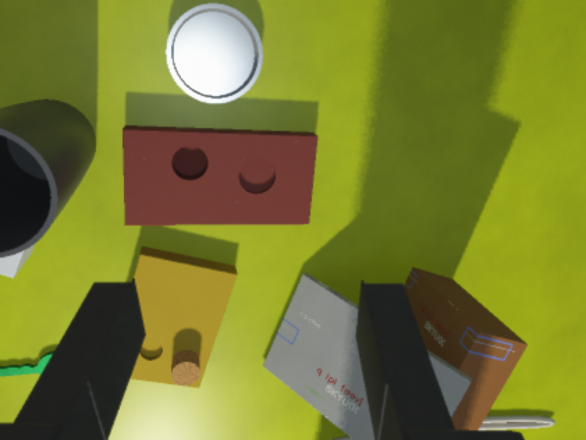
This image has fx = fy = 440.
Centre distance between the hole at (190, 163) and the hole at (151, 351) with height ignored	13.5 centimetres
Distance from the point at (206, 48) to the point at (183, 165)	7.3 centimetres
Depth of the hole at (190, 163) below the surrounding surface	1.1 centimetres
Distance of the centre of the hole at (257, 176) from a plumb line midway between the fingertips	2.9 centimetres
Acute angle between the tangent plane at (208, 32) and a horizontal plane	0°
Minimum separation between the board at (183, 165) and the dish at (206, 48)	1.7 centimetres
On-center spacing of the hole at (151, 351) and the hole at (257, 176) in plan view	14.1 centimetres
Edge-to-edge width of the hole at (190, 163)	2.2 centimetres
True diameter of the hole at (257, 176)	2.4 centimetres
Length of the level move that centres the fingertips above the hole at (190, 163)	1.4 centimetres
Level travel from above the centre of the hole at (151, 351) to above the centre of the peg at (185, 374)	2.5 centimetres
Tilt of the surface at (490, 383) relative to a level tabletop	0°
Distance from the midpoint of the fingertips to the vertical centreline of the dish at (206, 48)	6.4 centimetres
